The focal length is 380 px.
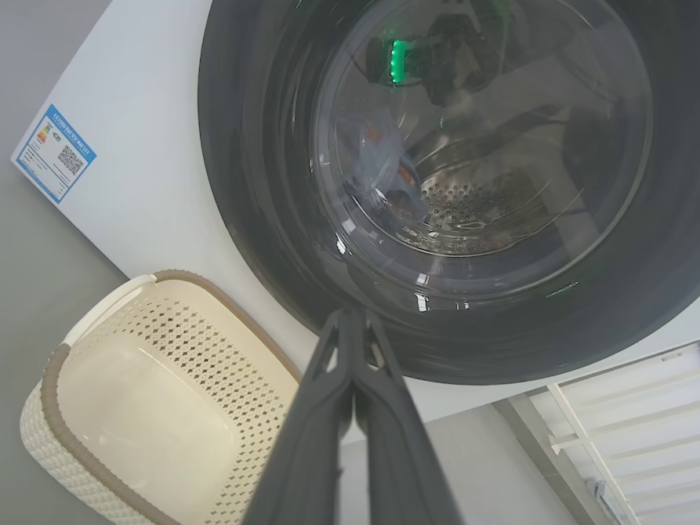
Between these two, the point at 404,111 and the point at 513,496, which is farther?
the point at 513,496

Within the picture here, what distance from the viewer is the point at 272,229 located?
15.84 inches

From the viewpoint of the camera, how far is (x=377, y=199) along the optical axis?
0.408 metres

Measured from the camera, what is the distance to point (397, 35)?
0.333m

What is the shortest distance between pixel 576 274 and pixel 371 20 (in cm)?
30.4

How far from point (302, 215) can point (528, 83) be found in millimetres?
241

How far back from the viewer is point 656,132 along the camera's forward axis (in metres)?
0.298

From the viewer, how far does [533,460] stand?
161.3cm

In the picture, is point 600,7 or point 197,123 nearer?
point 600,7

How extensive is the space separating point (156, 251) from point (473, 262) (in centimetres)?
39.1

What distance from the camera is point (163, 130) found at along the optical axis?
412 millimetres

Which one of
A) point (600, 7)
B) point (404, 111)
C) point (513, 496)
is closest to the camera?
point (600, 7)

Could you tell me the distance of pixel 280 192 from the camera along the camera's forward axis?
1.273 feet

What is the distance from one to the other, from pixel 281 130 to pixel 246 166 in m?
0.049

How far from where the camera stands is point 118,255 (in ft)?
1.683

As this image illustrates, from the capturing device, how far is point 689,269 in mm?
319

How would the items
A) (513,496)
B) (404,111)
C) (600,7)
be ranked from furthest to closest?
(513,496) > (404,111) > (600,7)

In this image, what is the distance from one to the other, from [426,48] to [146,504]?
46.1cm

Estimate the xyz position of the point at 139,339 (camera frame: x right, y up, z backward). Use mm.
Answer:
(-284, -105, -519)

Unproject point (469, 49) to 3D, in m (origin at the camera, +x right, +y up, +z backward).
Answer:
(0.104, 0.183, -0.327)

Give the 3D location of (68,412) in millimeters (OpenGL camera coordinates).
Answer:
(-315, -169, -424)

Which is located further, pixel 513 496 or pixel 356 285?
pixel 513 496

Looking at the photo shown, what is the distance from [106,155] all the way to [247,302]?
0.234 m
